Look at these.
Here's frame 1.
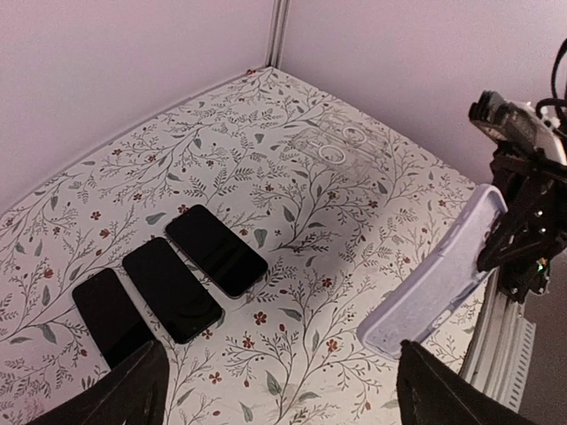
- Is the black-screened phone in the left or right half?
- left
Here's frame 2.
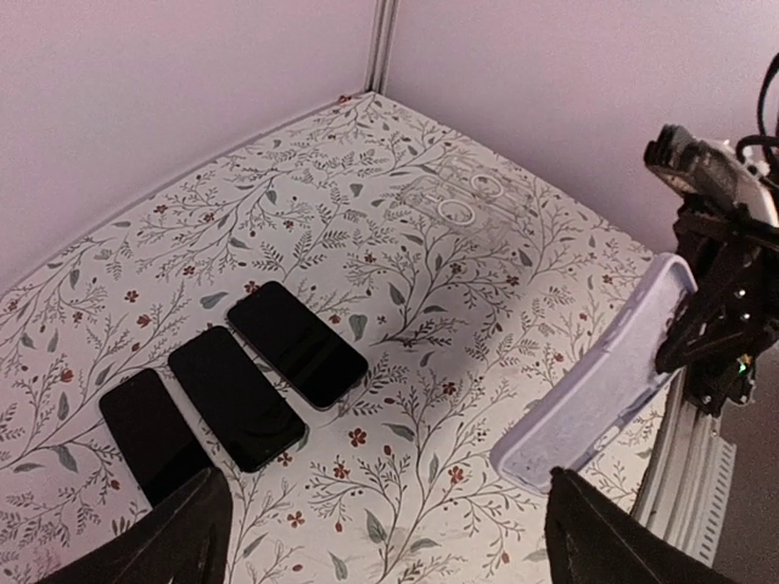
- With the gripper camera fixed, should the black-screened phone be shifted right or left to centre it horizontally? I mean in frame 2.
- right
